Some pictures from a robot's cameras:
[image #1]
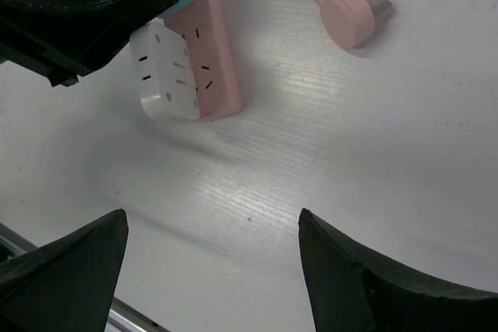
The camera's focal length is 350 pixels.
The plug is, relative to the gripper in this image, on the right.
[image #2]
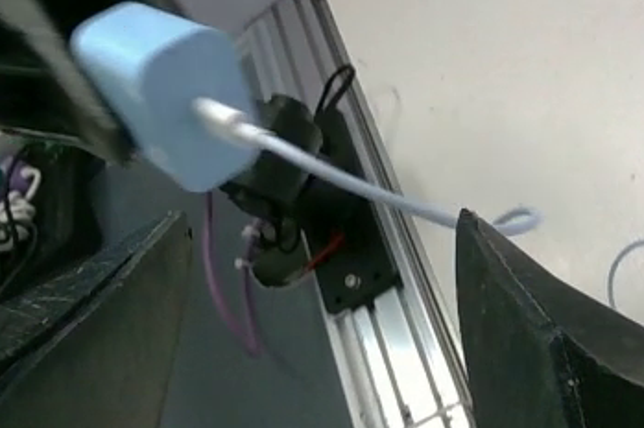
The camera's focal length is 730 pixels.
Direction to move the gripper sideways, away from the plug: right.
